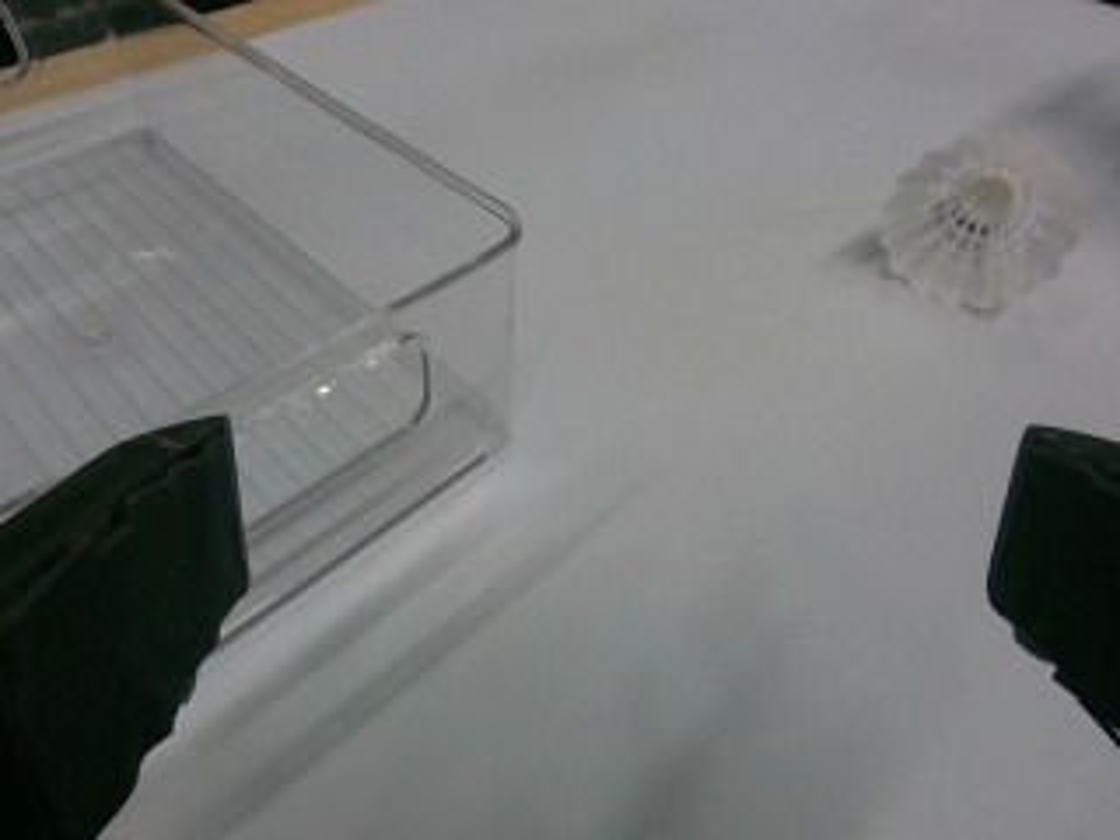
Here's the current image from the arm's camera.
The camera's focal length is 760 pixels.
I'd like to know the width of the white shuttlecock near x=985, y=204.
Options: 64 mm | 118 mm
64 mm
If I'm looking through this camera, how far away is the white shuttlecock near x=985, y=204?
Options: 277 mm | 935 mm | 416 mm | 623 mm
277 mm
